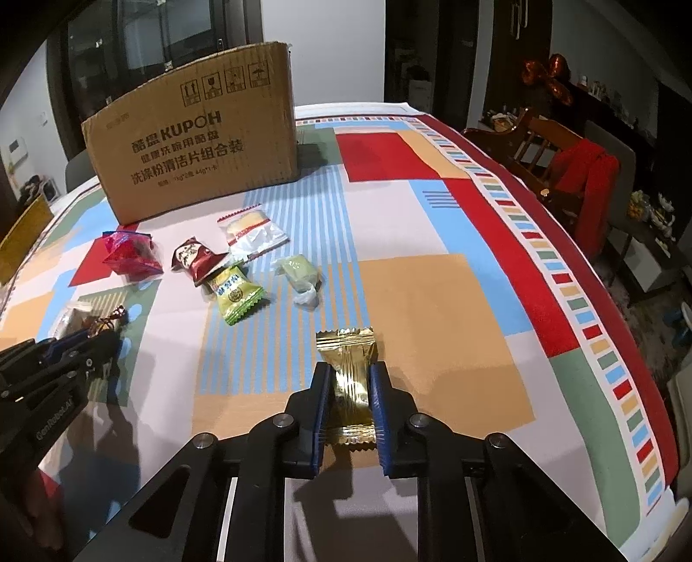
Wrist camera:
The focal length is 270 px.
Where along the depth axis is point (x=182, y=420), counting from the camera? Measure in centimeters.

11.4cm

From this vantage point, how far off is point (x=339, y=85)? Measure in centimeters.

104.4cm

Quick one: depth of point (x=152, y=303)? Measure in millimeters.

164mm

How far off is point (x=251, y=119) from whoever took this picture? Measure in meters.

0.189m

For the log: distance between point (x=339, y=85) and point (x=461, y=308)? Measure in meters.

1.409m

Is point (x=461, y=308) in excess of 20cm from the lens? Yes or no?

No

